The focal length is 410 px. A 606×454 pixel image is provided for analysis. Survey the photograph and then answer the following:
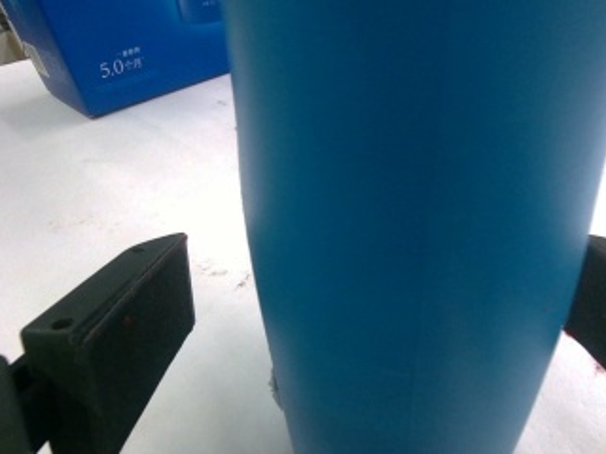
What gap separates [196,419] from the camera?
15.2 cm

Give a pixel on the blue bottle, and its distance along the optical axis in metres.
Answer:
(430,218), 0.050 metres

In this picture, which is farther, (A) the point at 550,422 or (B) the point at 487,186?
(A) the point at 550,422

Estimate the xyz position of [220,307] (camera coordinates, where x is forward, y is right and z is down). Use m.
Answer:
(0.189, -0.037, 0.036)

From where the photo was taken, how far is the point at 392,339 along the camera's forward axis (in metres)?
0.06

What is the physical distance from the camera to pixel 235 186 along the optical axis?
262 millimetres

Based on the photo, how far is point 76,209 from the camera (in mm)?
265

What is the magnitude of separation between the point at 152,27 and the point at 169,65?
0.108 ft

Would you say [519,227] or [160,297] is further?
[160,297]

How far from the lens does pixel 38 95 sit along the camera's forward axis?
42.7cm

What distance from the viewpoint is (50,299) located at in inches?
8.14

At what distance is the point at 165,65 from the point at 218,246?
238 mm

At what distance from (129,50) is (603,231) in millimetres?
372

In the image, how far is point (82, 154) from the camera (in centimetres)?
32.0

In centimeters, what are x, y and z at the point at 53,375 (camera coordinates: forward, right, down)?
(6.4, -3.7, 2.2)

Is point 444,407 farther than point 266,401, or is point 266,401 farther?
point 266,401

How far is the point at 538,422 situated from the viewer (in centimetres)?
13.2

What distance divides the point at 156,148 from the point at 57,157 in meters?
0.07
